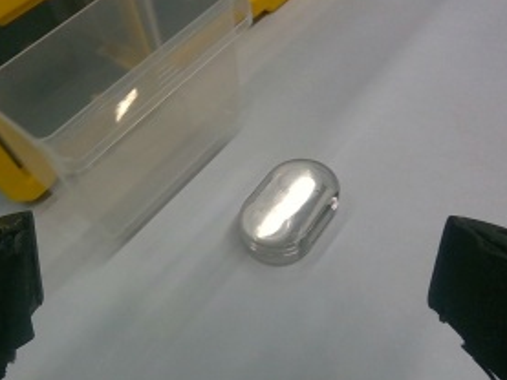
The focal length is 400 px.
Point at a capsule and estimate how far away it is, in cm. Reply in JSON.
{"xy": [290, 207], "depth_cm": 21.2}
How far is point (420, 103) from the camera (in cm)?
26.0
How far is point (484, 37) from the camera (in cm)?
28.2
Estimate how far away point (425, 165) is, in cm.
23.3
